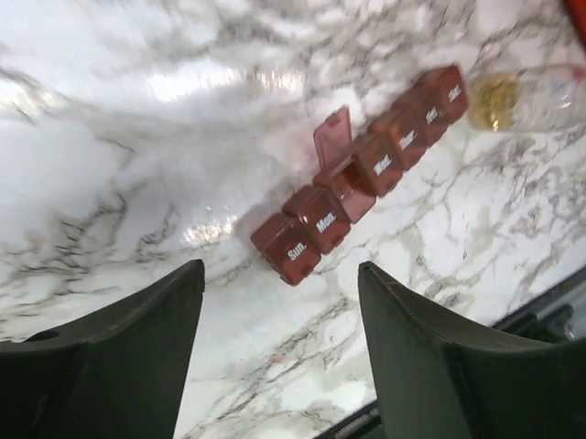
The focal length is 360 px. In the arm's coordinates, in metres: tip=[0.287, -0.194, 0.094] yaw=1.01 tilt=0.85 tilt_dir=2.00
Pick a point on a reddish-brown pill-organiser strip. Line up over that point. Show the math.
Reddish-brown pill-organiser strip: pixel (363, 168)
Spot straight below the gripper: (215, 234)
Error right in the image ≈ 0.092 m
Error up in the image ≈ 0.038 m
Image right, in the arm's axes = (cos(yaw), sin(yaw)) = (cos(1.01), sin(1.01)) = (0.532, 0.847)
Image up, in the arm's axes = (-sin(yaw), cos(yaw)) = (-0.847, 0.532)
Move = error right · image right + error up · image up = 0.092 · (0.532, 0.847) + 0.038 · (-0.847, 0.532) = (0.017, 0.098) m
New position = tip + move = (0.287, -0.194) + (0.017, 0.098) = (0.304, -0.096) m
Length of the move = √(0.017² + 0.098²) = 0.099 m
Already lined up (within 0.02 m)? 0.099 ≥ 0.02, so no
